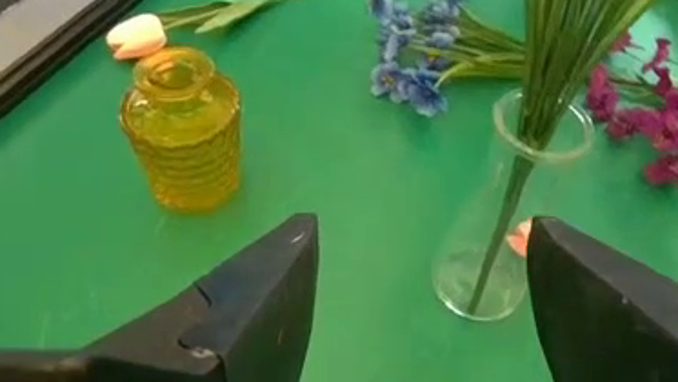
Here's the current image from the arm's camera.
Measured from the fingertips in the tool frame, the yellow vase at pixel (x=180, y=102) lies 4.5 inches to the left, 1.6 inches down and 9.2 inches forward.
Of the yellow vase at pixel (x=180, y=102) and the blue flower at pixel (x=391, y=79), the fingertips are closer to the yellow vase.
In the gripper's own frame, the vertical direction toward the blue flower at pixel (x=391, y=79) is down.
